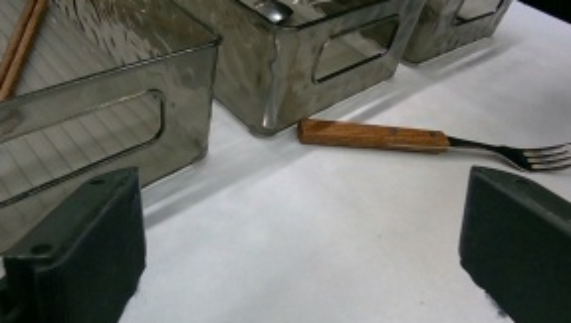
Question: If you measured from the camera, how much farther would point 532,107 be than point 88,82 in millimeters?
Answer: 202

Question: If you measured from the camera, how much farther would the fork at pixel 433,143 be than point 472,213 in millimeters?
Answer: 188

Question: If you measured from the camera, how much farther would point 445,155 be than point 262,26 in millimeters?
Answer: 70

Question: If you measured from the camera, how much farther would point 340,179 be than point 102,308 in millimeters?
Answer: 181

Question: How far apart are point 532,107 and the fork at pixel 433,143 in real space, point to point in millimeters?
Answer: 137

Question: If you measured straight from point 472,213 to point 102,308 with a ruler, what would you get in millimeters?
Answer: 77

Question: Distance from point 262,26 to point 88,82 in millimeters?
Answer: 98

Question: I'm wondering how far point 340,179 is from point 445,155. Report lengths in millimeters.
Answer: 84

